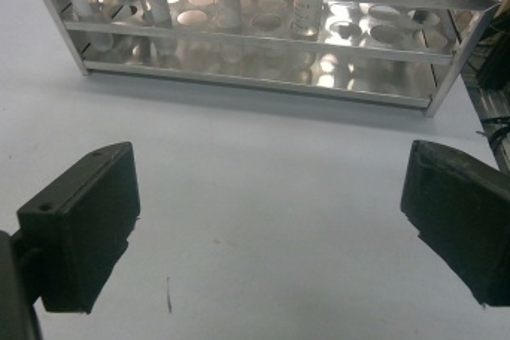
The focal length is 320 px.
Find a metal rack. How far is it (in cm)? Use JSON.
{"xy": [267, 49], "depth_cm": 19.7}
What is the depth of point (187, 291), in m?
0.139
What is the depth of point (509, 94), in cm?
122.0
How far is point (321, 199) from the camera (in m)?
0.166
